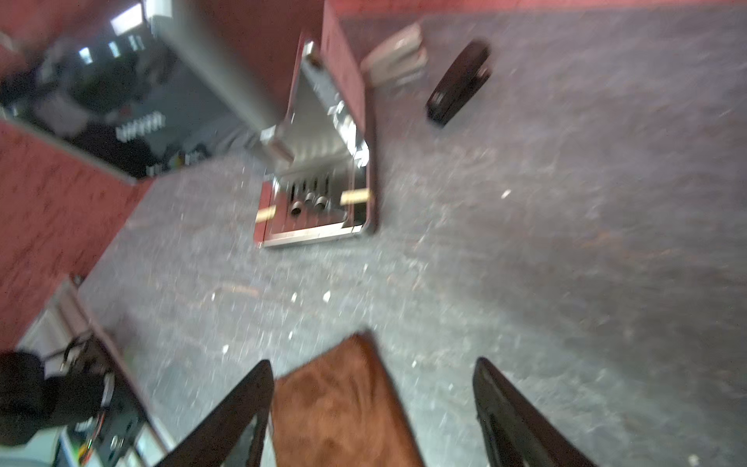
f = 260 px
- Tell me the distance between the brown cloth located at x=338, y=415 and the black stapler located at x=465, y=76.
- 39.8 cm or so.
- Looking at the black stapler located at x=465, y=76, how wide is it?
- The black stapler located at x=465, y=76: about 4.7 cm.
